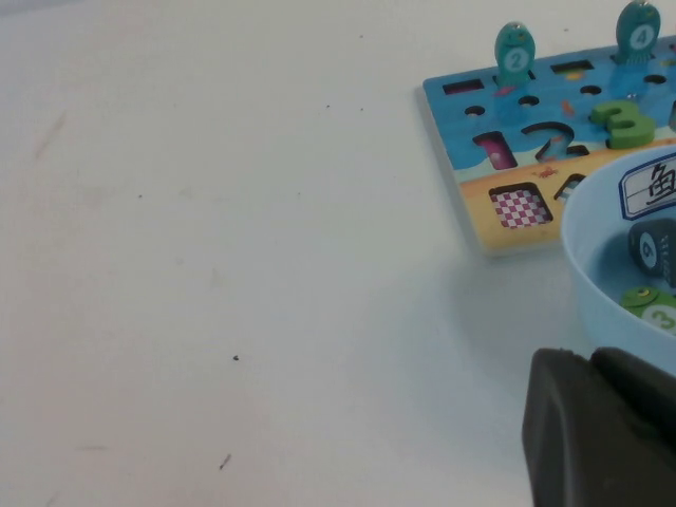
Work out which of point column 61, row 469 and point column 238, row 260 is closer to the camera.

point column 61, row 469

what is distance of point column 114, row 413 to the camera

approx. 28.2 cm

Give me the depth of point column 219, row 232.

approx. 36.7 cm

